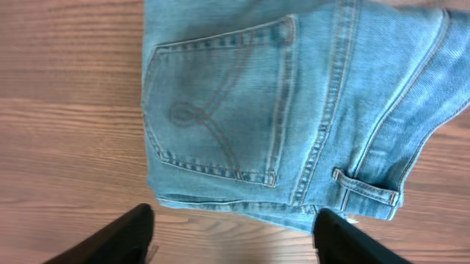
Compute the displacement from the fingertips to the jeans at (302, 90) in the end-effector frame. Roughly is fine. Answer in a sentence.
Your fingertips get to the jeans if you move the hand 6 cm to the right, 1 cm up and 13 cm forward.
